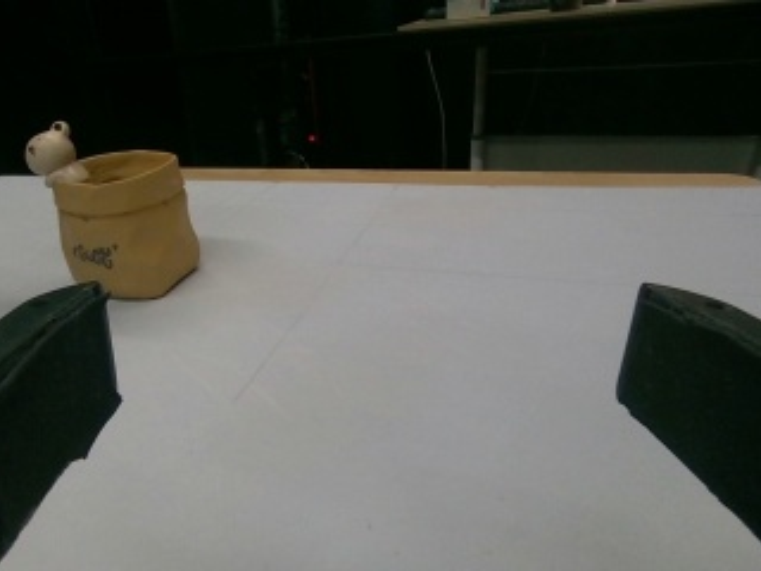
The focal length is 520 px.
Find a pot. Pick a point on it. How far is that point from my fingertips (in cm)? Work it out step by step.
Where the fingertips would meet: at (363, 315), depth ≈ 11.2 cm
Pot: at (127, 222), depth ≈ 29.6 cm
Ahead = object depth − fingertip depth = 29.6 − 11.2 = 18.4 cm
Right of the fingertips ≈ -12.1 cm
Down from the fingertips ≈ -4.3 cm
Distance = √(ahead² + right² + down²) = √(18.4² + (-12.1)² + (-4.3)²) = 22.4 cm
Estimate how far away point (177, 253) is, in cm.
32.2
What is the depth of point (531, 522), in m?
0.17
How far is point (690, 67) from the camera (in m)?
1.39
